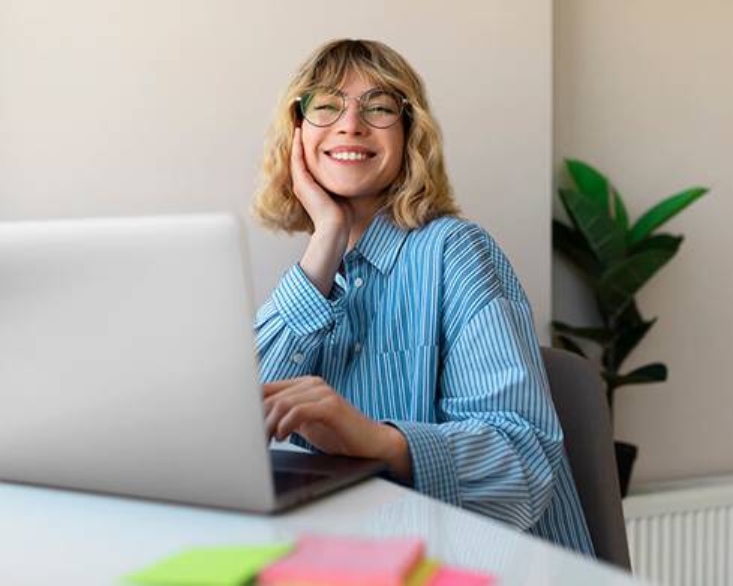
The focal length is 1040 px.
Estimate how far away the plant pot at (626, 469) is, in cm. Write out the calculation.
Endpoints: (620, 440), (623, 498)
True size ≈ 13.2 cm
Apparent size = sqrt((623 - 620)^2 + (498 - 440)^2) = 58 px
Depth = focal length * true size / apparent size = 1040 * 13.2 / 58 = 236.7 cm
